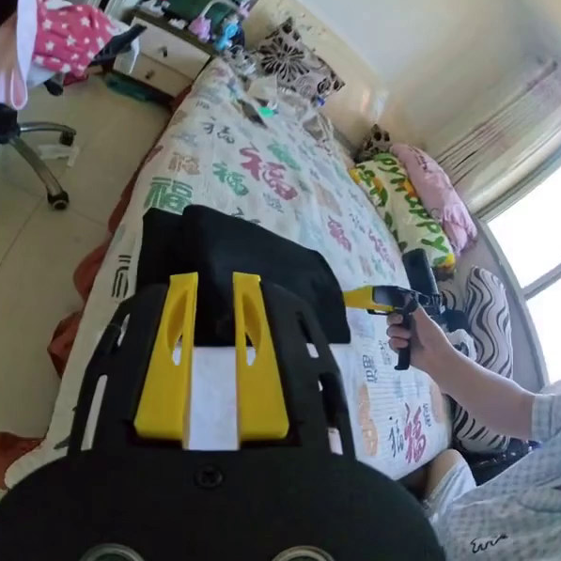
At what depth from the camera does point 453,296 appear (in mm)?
1437

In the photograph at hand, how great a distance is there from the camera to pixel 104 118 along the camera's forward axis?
0.980 m

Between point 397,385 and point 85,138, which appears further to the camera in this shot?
point 85,138

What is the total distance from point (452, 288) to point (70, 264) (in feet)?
6.291

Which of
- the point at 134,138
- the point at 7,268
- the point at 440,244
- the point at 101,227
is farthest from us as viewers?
the point at 440,244

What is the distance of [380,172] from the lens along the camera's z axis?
1640mm

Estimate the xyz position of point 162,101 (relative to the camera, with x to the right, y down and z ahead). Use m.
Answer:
(-0.652, -1.079, 1.235)

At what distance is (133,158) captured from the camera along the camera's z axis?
3.336ft

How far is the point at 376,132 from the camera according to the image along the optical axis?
1868 millimetres

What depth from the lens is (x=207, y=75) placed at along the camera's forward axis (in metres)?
0.890

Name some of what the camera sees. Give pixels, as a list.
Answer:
- folded black cotton t-shirt [231, 260]

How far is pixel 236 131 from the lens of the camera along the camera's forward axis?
2.380ft

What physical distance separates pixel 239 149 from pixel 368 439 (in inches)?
30.66

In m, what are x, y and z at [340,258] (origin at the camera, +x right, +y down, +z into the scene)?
(0.177, -0.061, 0.770)

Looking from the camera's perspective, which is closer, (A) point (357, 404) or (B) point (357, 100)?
(A) point (357, 404)

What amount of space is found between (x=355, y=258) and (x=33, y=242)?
1075 millimetres

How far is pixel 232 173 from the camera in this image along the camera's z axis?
58.0cm

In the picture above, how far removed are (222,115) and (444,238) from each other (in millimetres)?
1397
